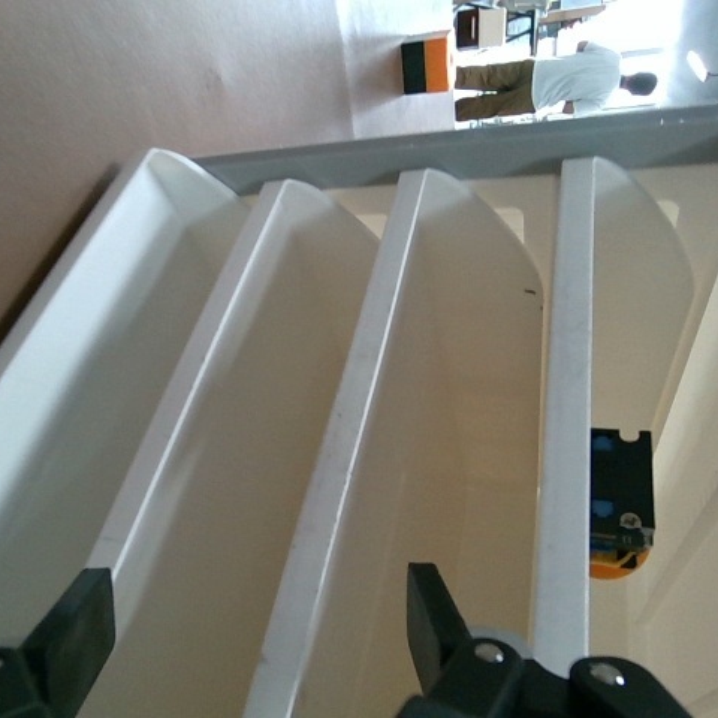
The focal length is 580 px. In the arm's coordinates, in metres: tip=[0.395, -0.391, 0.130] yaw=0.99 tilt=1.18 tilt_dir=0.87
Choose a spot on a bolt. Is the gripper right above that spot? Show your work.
Bolt: pixel (602, 672)
Going straight down, the gripper lands at: (263, 584)
Offset right in the image ≈ -0.033 m (measured parallel to the ground, though from here the point appears right of the landing spot)
Offset up in the image ≈ 0.021 m (measured parallel to the ground, though from here the point appears below the landing spot)
Image right, in the arm's axes = (cos(yaw), sin(yaw)) = (cos(0.99), sin(0.99)) = (0.549, 0.836)
Image up, in the arm's axes = (-sin(yaw), cos(yaw)) = (-0.836, 0.549)
Move = offset right × image right + offset up × image up = -0.033 × (0.549, 0.836) + 0.021 × (-0.836, 0.549) = (-0.036, -0.016) m
Target = tip + move = (0.395, -0.391) + (-0.036, -0.016) = (0.359, -0.407) m
Distance to move = √((-0.036)² + (-0.016)²) = 0.039 m
Lined up (within 0.02 m)? 0.039 ≥ 0.02, so no
